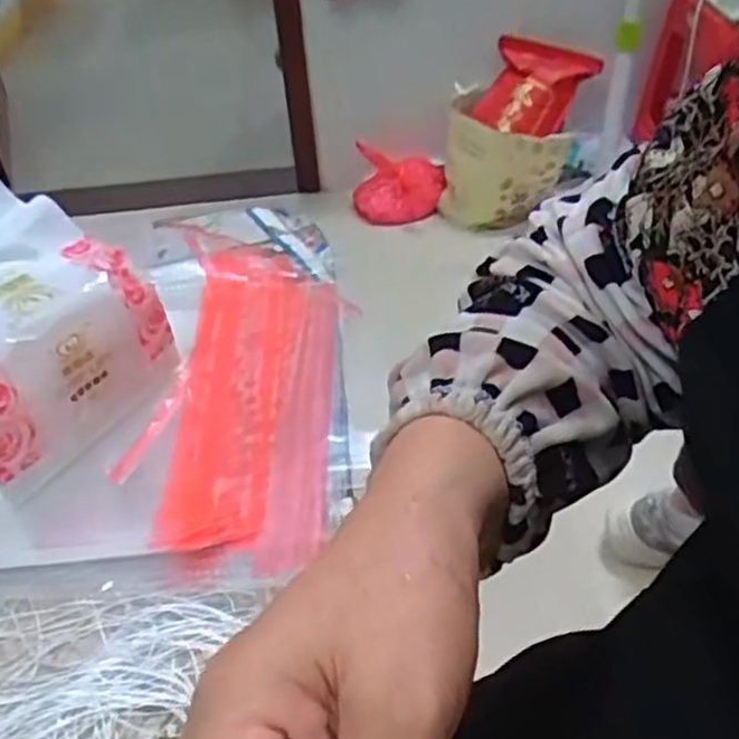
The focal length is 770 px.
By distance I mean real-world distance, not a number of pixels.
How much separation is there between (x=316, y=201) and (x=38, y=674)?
2111 millimetres

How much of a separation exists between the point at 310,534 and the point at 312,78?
1.929m

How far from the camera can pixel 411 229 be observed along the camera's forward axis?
207.1cm

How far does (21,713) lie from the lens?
32.9cm

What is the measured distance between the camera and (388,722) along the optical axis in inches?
6.97

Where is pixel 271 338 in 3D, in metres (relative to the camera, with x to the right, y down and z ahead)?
(-0.067, -0.022, 0.524)

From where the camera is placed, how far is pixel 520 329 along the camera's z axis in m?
0.311

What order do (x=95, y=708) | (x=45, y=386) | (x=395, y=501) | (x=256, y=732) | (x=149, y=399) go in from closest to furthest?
(x=256, y=732), (x=395, y=501), (x=95, y=708), (x=45, y=386), (x=149, y=399)

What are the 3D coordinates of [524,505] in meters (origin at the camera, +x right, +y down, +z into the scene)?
(0.055, 0.048, 0.273)

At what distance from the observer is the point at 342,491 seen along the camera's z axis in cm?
41.1

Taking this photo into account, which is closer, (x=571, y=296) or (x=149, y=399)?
(x=571, y=296)

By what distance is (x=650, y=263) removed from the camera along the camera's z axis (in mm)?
289

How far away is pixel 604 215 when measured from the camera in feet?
1.092

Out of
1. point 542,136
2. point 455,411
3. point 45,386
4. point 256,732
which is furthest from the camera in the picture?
point 542,136

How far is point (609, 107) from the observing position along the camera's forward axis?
76.54 inches

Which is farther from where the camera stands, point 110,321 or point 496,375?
point 110,321

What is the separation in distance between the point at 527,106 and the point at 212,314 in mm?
1674

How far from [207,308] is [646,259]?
31.5 centimetres

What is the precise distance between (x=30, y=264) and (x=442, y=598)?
12.53 inches

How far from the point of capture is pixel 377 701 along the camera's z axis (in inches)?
7.04

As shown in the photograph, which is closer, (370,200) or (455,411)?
(455,411)

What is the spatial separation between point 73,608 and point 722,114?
344mm

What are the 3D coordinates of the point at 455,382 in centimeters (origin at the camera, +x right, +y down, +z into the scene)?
(3.1, 0.5, 28.1)
